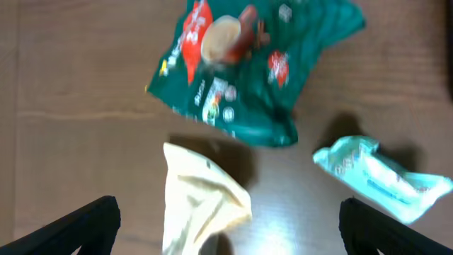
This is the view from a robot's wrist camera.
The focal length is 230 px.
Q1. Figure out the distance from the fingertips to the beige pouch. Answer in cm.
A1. 20.3 cm

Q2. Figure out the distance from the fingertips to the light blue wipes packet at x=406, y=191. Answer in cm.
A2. 23.6 cm

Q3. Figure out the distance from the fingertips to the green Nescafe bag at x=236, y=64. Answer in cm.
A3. 17.8 cm

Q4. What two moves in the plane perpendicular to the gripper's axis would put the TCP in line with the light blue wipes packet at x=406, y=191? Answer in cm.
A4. right: 18.6 cm, down: 9.1 cm

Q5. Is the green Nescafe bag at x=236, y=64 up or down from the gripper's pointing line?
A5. up

